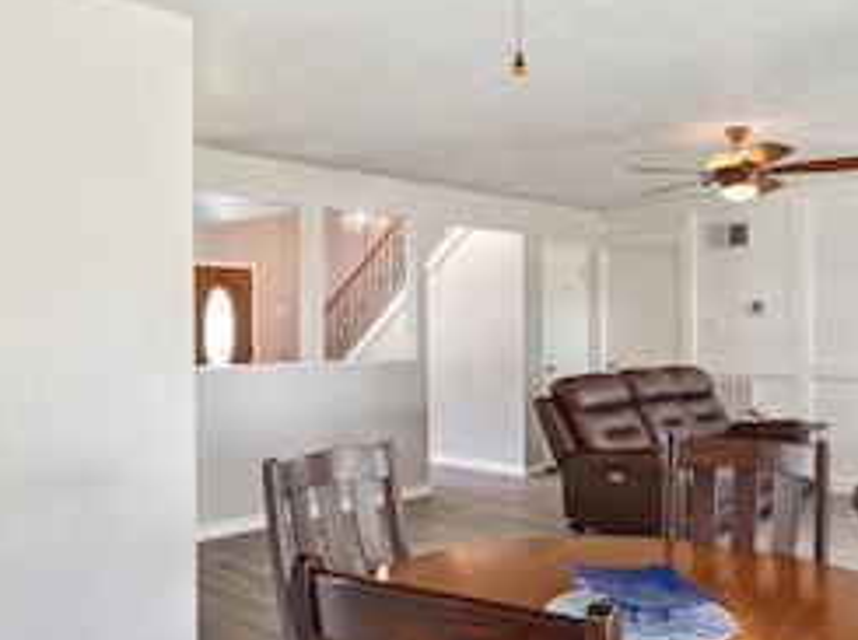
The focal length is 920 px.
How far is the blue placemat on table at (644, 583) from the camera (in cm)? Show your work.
Edge pixels: (571, 568), (718, 603)
Physical span ≈ 28.4 cm
Apparent span = √((718 − 571)² + (603 − 568)²) = 151 px
Distance from the camera = focal length × physical span ÷ apparent span = 920 × 28.4 ÷ 151 = 173.0 cm
